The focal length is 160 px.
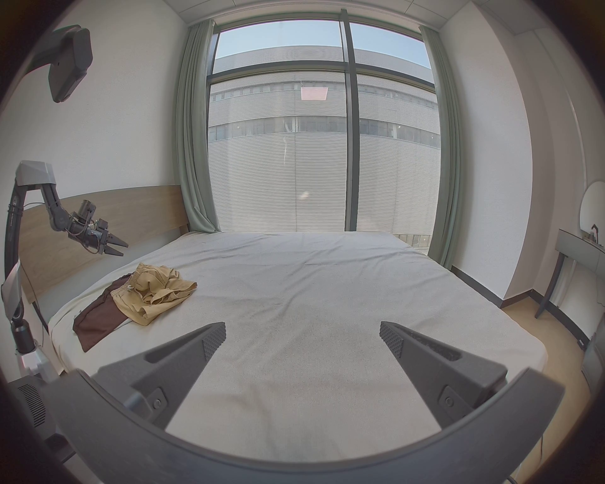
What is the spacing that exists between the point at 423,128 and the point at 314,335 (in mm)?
1945

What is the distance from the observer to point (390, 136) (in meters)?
1.233

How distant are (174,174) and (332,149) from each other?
1.522 metres

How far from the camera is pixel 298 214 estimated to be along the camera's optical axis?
1.567 metres

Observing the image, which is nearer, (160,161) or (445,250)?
(160,161)

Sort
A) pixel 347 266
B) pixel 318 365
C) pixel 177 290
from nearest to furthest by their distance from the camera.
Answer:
pixel 318 365
pixel 177 290
pixel 347 266

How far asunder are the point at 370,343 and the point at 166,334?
0.576 m

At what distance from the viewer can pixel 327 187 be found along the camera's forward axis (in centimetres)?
149.1

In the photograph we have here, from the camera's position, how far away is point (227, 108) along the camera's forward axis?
4.130 ft

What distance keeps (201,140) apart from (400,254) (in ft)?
5.985

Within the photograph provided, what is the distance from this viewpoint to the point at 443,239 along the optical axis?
4.270 feet

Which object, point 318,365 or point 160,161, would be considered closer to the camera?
point 318,365

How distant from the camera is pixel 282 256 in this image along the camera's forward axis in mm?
926

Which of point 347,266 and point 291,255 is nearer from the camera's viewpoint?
point 347,266

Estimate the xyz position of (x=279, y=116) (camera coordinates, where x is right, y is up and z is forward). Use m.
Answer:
(-0.215, 1.188, 1.297)

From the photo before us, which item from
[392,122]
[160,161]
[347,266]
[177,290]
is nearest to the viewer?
[177,290]

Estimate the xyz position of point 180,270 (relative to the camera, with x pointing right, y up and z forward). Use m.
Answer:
(-0.627, -0.145, 0.715)

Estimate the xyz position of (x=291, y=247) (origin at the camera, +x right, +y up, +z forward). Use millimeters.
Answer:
(-66, -36, 1057)

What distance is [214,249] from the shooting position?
1006 millimetres

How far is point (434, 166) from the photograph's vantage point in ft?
4.150

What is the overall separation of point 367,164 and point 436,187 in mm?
798

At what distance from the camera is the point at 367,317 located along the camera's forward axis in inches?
17.74

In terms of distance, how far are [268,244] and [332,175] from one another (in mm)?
886
